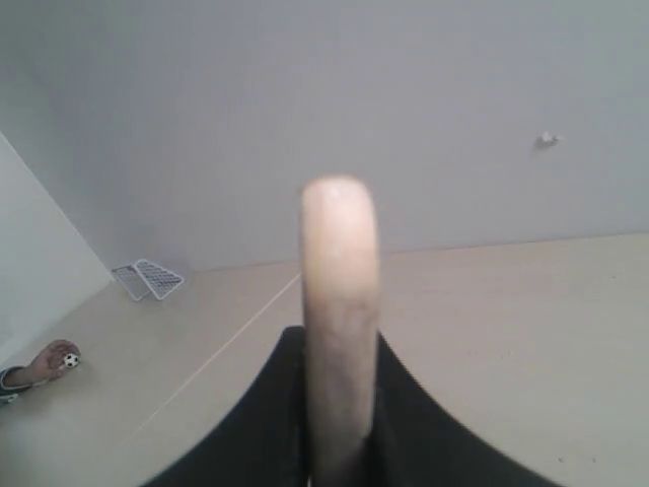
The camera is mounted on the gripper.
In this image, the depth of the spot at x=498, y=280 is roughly 589 mm.
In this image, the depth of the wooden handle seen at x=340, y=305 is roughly 72 mm.
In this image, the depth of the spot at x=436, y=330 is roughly 566 mm.
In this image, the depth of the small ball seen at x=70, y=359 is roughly 1272 mm.
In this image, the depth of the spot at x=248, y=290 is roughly 1040 mm.
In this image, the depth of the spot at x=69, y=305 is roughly 1989 mm.
